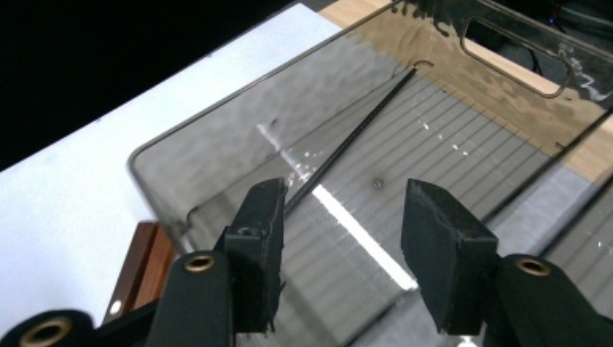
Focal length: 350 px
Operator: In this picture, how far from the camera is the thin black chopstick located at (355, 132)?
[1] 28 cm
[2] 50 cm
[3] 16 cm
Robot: 1
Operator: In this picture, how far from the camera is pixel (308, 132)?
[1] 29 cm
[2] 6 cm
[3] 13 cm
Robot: 1
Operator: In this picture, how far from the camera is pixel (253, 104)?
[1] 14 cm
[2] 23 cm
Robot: 2
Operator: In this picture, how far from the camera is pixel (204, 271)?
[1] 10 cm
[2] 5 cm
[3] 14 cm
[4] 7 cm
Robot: 4
